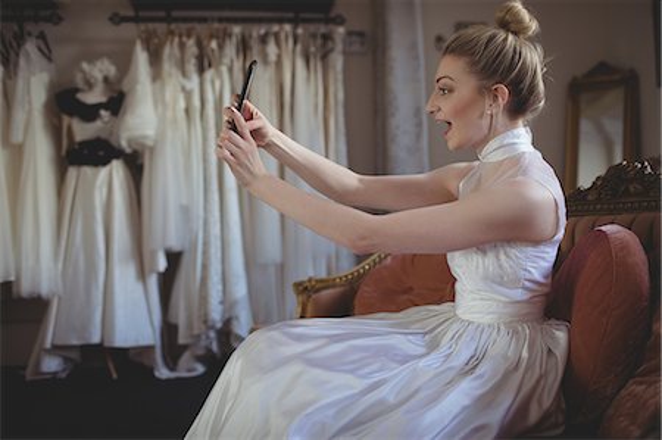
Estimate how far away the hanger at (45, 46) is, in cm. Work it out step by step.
Endpoints: (39, 30), (50, 62)
Real span ≈ 15.9 cm
Span in pixels = √((50 − 39)² + (62 − 30)²) = 34 px
Focal length ≈ 600 px
Depth = focal length × real span / span in pixels = 600 × 15.9 / 34 = 280.6 cm
